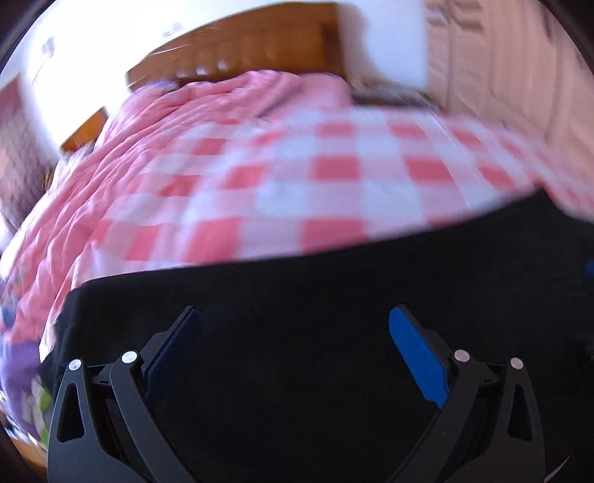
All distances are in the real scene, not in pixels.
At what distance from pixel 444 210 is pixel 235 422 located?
247 mm

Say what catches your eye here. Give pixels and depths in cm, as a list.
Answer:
- wooden headboard [237,51]: 105.2 cm

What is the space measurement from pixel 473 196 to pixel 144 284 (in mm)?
339

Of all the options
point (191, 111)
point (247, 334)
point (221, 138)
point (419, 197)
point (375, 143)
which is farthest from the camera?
point (191, 111)

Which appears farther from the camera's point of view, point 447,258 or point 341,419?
point 447,258

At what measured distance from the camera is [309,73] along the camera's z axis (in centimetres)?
111.7

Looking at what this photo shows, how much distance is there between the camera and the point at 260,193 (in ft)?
0.817

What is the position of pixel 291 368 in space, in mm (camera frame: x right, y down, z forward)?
(-3, 78, 130)

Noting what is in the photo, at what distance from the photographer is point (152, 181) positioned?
0.310 metres

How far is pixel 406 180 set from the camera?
223mm

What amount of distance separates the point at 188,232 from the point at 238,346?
0.145 m

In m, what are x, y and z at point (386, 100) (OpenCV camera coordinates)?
(0.510, -0.813, 1.040)

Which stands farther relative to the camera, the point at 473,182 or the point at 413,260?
the point at 473,182

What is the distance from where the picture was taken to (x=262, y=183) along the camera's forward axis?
0.260 meters

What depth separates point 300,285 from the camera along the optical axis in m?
0.156

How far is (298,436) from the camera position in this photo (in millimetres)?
101

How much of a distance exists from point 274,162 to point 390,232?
0.178m

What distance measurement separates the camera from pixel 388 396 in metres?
0.108
